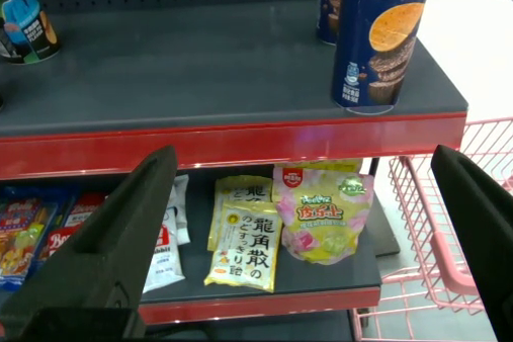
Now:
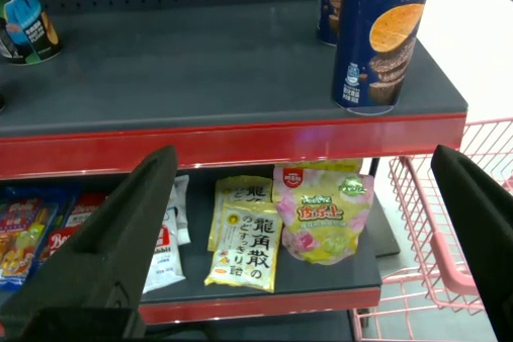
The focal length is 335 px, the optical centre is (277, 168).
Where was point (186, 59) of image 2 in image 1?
[185, 58]
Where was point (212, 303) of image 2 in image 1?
[212, 302]
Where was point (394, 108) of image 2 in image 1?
[393, 108]
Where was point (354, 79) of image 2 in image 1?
[354, 78]
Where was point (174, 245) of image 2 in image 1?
[174, 245]
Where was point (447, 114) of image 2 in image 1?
[447, 114]
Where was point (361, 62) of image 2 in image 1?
[361, 61]
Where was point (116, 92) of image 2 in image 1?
[115, 92]
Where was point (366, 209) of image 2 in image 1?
[366, 209]
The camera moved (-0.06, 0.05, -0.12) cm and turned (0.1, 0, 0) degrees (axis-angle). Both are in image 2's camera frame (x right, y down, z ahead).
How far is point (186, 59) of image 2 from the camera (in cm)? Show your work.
In image 1: (185, 58)
Lens distortion: small
Without the rotation = (185, 58) rotated by (-0.1, 0, 0) degrees = (185, 59)
Disparity in x = 185 − 186 = -1 px, too small to triangulate
Depth ≈ 40.2 cm
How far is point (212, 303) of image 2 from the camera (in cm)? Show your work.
In image 1: (212, 302)
Lens distortion: small
Without the rotation = (212, 302) rotated by (-0.1, 0, 0) degrees = (212, 303)
Disparity in x = 212 − 212 = 0 px, too small to triangulate
Depth ≈ 62.0 cm
